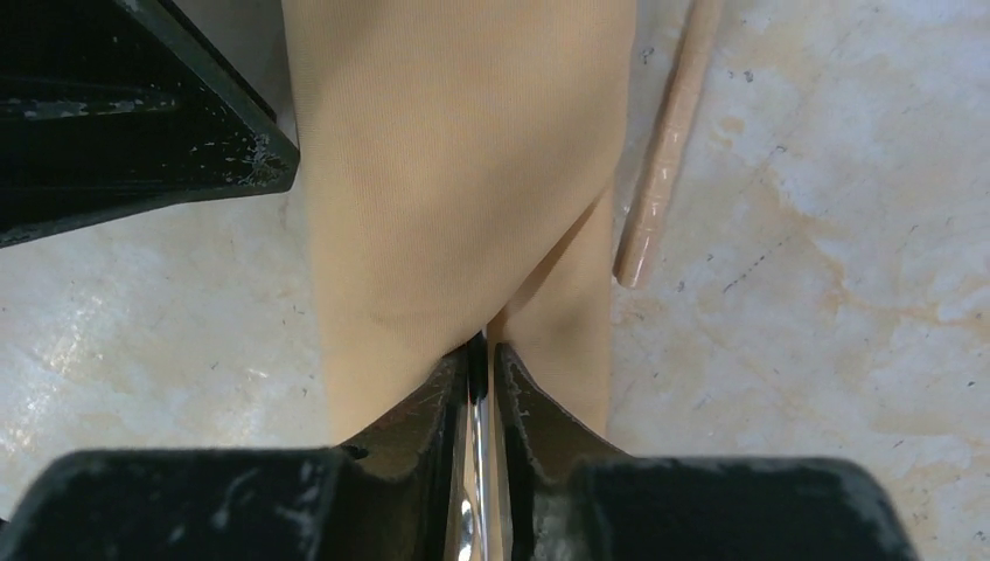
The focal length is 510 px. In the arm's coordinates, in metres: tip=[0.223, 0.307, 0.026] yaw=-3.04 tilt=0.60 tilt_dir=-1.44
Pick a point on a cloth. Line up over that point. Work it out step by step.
Cloth: pixel (459, 94)
Spot straight below the gripper: (481, 353)
Offset right in the image ≈ -0.005 m
Offset up in the image ≈ 0.070 m
Image right, in the arm's axes = (cos(yaw), sin(yaw)) = (cos(-3.04), sin(-3.04)) = (-0.995, -0.101)
Image up, in the arm's axes = (-sin(yaw), cos(yaw)) = (0.101, -0.995)
Move = offset right × image right + offset up × image up = -0.005 × (-0.995, -0.101) + 0.070 × (0.101, -0.995) = (0.012, -0.069) m
Target = tip + move = (0.223, 0.307) + (0.012, -0.069) = (0.235, 0.238) m
Distance to move = √(0.012² + (-0.069)²) = 0.070 m
Already lined up (within 0.02 m)? 0.070 ≥ 0.02, so no
